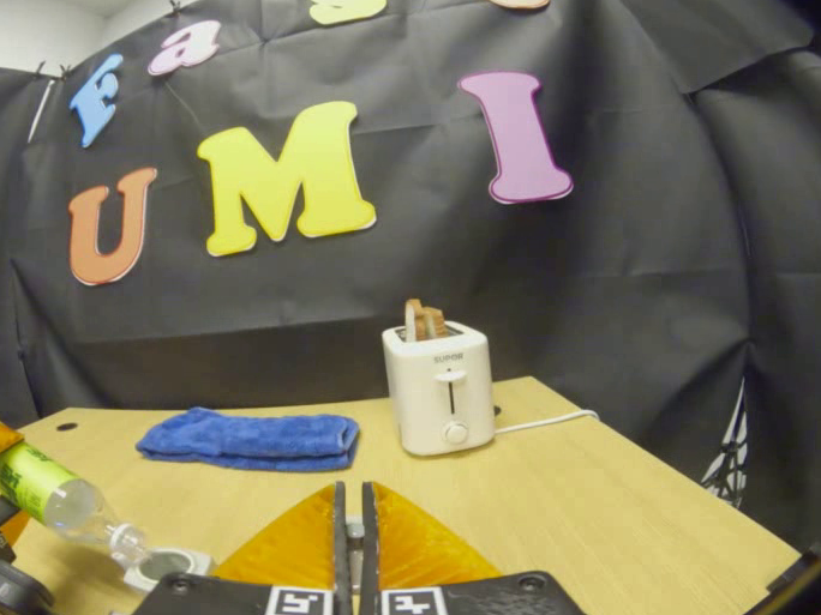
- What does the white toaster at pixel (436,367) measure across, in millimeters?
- 127 millimeters
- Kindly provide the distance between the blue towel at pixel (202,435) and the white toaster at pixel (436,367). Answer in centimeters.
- 35.9 centimeters
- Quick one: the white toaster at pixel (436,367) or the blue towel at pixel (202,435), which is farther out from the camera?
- the blue towel
